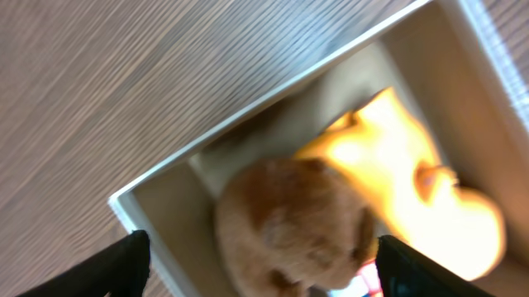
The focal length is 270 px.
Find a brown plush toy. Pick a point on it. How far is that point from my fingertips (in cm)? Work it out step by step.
Where the fingertips would meet: pixel (262, 244), depth: about 9.5 cm
Brown plush toy: pixel (294, 219), depth: about 13.6 cm
Ahead = object depth - fingertip depth = 13.6 - 9.5 = 4.1 cm
Right of the fingertips: about 1.6 cm
Down from the fingertips: about 0.1 cm
Straight-line distance = sqrt(ahead^2 + right^2 + down^2) = sqrt(4.1^2 + 1.6^2 + 0.1^2) = 4.4 cm
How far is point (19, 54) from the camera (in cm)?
24.0
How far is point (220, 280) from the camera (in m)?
0.181
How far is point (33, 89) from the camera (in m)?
0.244
